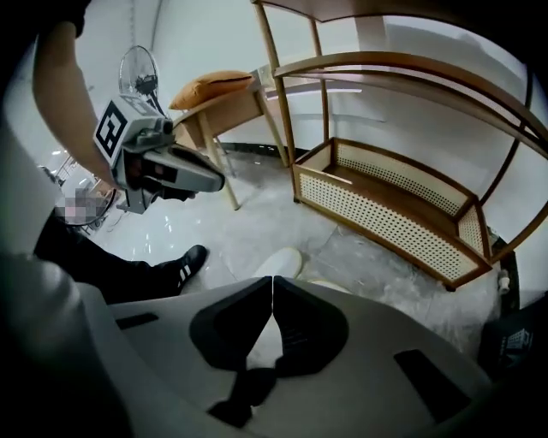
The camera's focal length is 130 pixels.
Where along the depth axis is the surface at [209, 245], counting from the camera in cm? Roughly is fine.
51 centimeters

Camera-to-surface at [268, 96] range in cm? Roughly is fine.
54 centimeters

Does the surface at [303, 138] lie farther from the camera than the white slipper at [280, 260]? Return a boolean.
true

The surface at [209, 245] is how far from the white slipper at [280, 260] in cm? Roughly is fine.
32 centimeters

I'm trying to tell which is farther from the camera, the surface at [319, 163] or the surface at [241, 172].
the surface at [241, 172]

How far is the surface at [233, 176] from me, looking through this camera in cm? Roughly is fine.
86 centimeters

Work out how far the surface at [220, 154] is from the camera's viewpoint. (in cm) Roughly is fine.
129 centimeters

